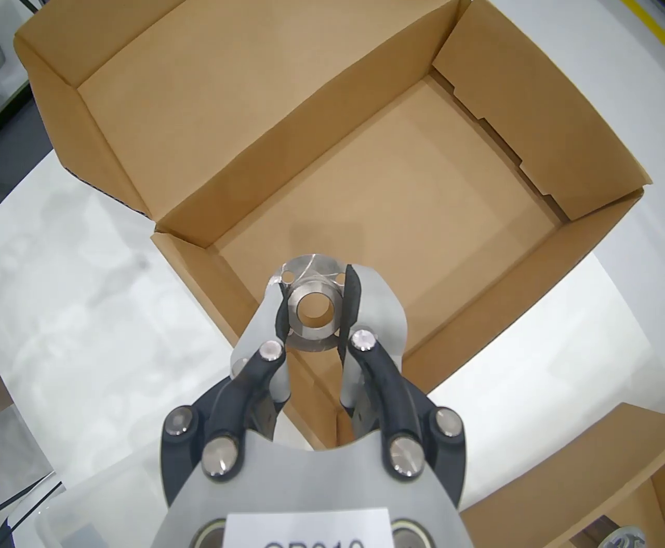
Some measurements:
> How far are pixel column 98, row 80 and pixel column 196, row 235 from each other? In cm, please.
19 cm.
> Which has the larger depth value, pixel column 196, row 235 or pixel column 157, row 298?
Pixel column 157, row 298.
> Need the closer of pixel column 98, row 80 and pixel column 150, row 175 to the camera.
Pixel column 150, row 175.
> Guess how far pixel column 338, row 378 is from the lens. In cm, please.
23 cm.
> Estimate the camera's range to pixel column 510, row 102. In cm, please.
19 cm.
